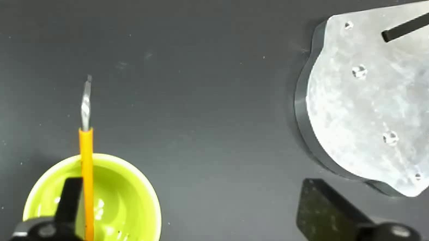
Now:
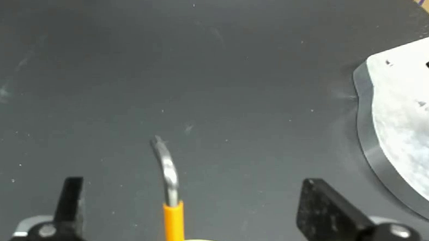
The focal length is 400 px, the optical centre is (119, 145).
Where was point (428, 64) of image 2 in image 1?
[384, 32]
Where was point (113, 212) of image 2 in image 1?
[68, 116]
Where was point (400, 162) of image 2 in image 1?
[317, 117]
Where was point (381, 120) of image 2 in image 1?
[316, 78]
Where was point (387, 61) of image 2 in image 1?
[346, 24]
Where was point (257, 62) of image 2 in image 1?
[229, 2]
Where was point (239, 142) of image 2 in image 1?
[190, 75]
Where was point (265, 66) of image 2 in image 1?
[235, 7]
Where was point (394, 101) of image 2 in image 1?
[336, 63]
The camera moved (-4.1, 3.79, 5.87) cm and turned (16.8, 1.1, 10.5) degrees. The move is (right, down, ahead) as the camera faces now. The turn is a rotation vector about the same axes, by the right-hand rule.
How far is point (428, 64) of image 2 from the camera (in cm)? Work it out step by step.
In image 1: (384, 32)
Lens distortion: small
Without the rotation = (384, 32) rotated by (-16.8, -1.1, -10.5) degrees = (347, 110)
Parallax in x = 347 - 428 = -81 px
Pixels from centre = 347 - 119 = 228 px
Depth = (focal length * move right - pixels from centre * move ahead) / parallax = (400 * (-4.1) - 228 * 5.87) / (-81) = (-1640 - 1338.36) / (-81) = -2978.36 / (-81) = 36.8 cm
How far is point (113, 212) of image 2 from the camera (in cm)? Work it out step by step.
In image 1: (68, 116)
Lens distortion: small
Without the rotation = (68, 116) rotated by (-16.8, -1.1, -10.5) degrees = (65, 245)
Parallax in x = 65 - 113 = -48 px
Pixels from centre = 65 - 119 = -54 px
Depth = (focal length * move right - pixels from centre * move ahead) / parallax = (400 * (-4.1) - (-54) * 5.87) / (-48) = (-1640 - (-316.98)) / (-48) = -1323.02 / (-48) = 27.6 cm
